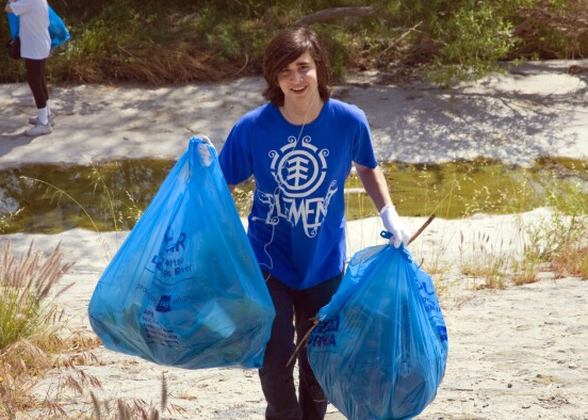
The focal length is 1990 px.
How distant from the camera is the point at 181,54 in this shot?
21588 millimetres

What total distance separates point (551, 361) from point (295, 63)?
2828 millimetres

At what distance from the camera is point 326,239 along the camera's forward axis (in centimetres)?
618

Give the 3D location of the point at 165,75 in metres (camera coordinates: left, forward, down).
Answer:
(1.38, 21.42, -1.45)

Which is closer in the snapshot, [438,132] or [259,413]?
[259,413]

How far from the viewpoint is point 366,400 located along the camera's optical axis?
5.67m

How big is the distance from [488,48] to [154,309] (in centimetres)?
1436

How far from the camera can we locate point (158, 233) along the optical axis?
224 inches

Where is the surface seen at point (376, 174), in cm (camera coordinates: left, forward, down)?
(-27, 643, -12)

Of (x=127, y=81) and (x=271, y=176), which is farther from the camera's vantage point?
(x=127, y=81)

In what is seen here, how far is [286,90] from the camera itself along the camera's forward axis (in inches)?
237

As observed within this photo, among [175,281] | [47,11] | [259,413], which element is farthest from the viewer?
[47,11]

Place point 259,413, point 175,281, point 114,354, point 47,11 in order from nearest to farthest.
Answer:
point 175,281, point 259,413, point 114,354, point 47,11

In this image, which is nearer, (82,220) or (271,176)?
(271,176)

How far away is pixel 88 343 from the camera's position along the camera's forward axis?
29.4 ft

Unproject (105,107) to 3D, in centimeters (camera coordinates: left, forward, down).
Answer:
(188, 1998, -103)

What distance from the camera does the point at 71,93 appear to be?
20.4 m

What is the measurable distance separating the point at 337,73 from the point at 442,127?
222 centimetres

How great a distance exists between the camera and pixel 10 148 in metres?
17.7

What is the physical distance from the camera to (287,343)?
240 inches

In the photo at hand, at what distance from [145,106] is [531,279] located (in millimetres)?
9203

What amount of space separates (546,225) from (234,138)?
23.9 feet

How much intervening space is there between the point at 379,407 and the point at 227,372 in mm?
2964
